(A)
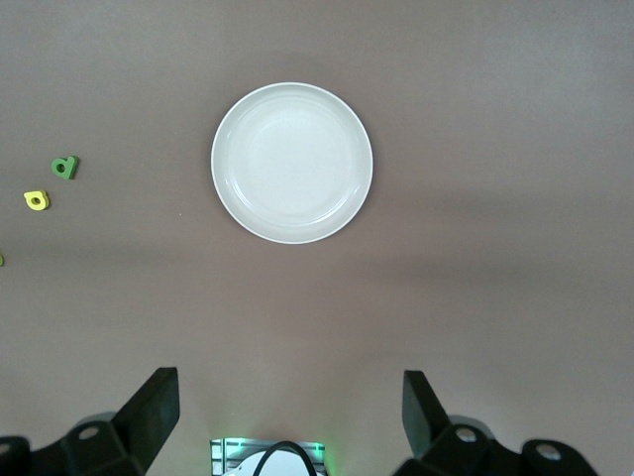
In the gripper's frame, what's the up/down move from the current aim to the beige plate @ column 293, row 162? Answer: up: 0.119 meters
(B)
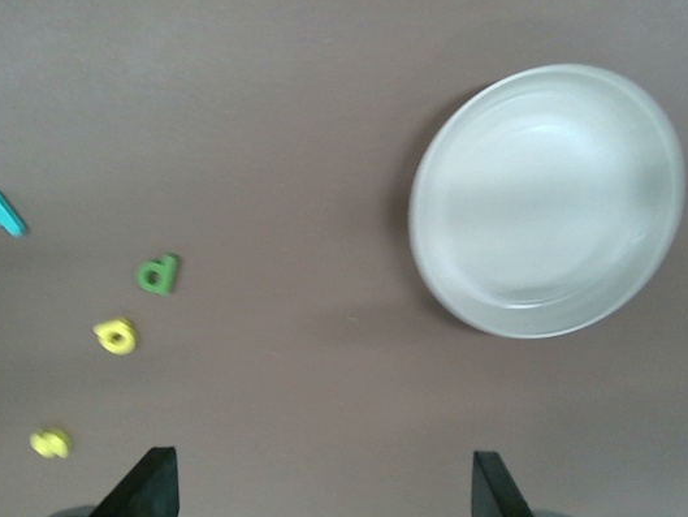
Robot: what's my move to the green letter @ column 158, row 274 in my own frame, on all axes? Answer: left: 0.143 meters; up: 0.038 meters; forward: 0.228 meters
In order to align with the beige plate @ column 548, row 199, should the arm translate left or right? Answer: right
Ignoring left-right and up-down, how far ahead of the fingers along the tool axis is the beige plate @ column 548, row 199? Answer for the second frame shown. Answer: 0.225 meters
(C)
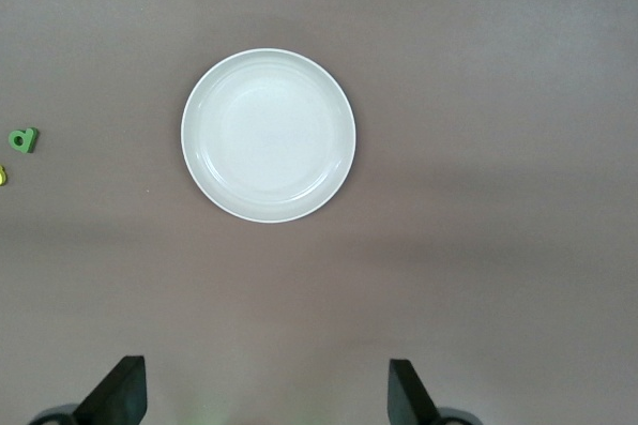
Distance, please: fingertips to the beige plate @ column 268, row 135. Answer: 0.359 meters
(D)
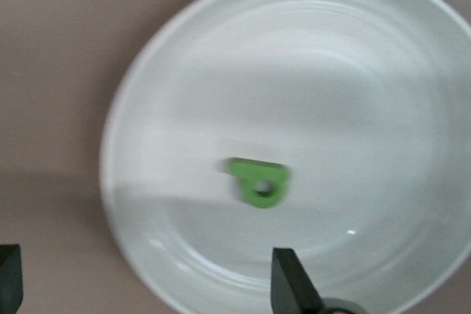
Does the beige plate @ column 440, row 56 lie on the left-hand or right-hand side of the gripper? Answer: right
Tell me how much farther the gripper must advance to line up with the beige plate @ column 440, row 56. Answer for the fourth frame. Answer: 0.047 meters
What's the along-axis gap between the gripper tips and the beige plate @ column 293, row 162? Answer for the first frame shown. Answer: 0.338 meters
